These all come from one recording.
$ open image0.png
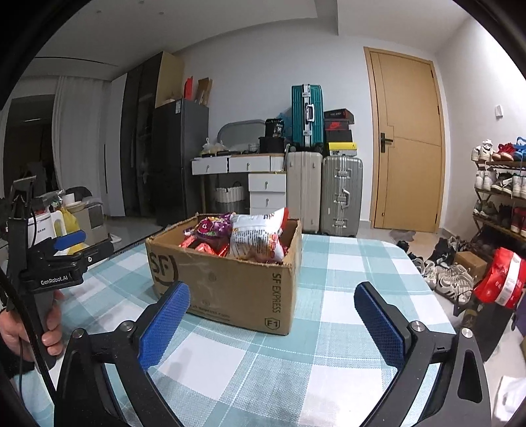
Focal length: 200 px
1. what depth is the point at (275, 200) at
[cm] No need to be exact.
197
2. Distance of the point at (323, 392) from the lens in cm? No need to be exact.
13
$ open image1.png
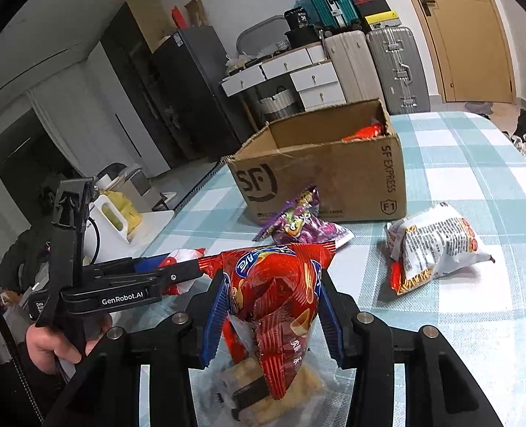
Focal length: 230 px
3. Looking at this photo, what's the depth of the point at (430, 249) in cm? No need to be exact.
14
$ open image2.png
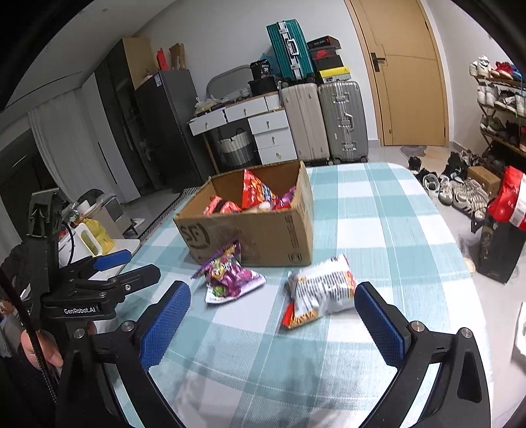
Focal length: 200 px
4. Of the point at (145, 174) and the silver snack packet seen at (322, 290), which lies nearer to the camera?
silver snack packet seen at (322, 290)
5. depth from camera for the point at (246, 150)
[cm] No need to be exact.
208
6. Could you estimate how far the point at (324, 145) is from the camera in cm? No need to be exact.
174
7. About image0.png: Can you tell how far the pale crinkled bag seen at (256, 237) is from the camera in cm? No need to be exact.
25
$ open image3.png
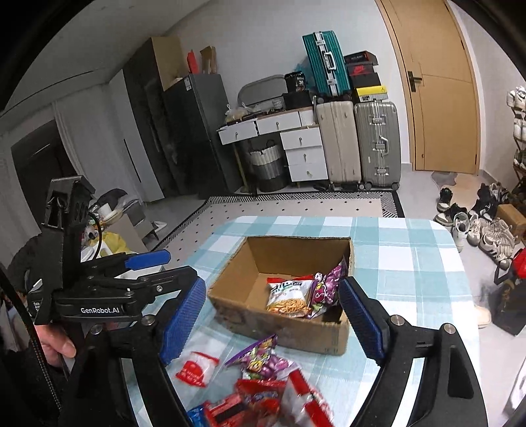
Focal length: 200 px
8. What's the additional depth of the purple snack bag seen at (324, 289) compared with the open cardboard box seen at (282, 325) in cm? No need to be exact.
6
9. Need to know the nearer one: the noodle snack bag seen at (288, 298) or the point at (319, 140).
noodle snack bag seen at (288, 298)
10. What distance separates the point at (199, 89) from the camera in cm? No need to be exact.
172
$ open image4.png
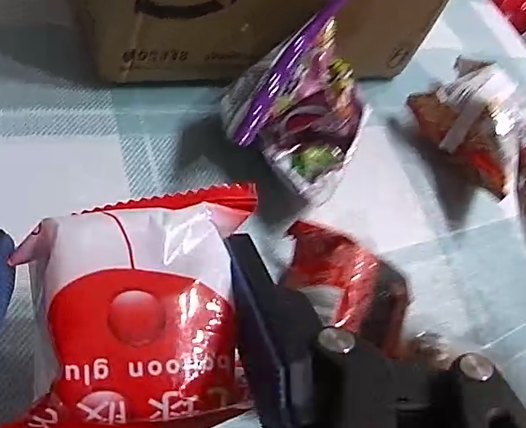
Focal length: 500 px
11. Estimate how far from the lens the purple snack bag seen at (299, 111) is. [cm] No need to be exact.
23
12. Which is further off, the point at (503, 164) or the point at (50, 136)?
point at (503, 164)
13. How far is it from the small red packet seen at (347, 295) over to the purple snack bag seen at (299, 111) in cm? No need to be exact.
9
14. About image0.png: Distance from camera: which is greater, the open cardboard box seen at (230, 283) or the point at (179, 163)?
point at (179, 163)
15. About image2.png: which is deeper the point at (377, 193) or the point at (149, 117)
point at (149, 117)
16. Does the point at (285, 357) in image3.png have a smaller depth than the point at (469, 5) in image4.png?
yep
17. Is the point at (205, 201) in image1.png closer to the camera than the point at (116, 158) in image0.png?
yep
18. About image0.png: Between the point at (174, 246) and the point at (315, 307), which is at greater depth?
point at (315, 307)
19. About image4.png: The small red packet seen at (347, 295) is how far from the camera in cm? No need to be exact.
21
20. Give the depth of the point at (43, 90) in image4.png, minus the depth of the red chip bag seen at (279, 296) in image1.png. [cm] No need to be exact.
14
